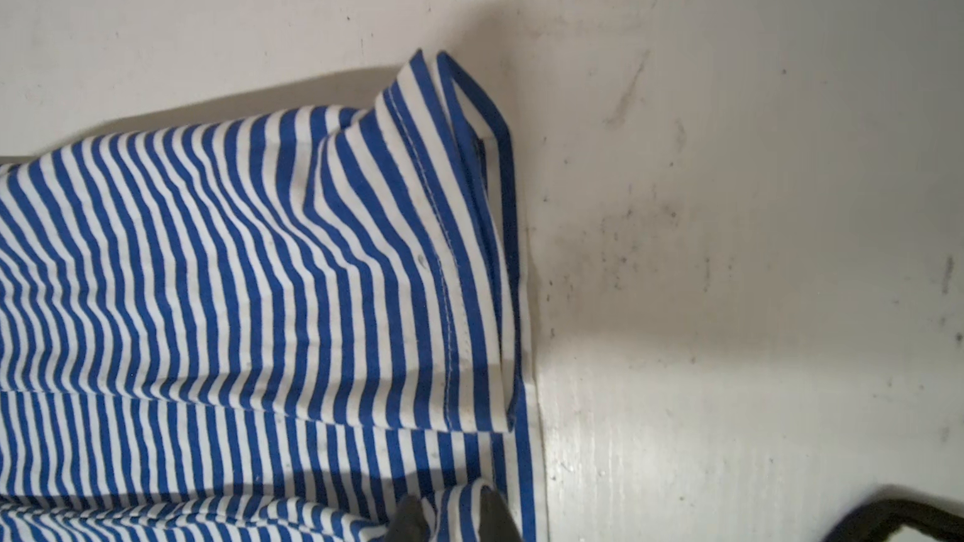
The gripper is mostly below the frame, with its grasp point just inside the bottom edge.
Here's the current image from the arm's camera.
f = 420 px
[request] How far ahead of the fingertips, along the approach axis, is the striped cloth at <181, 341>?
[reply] 7.5 cm.
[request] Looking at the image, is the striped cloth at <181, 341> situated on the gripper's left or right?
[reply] Left.
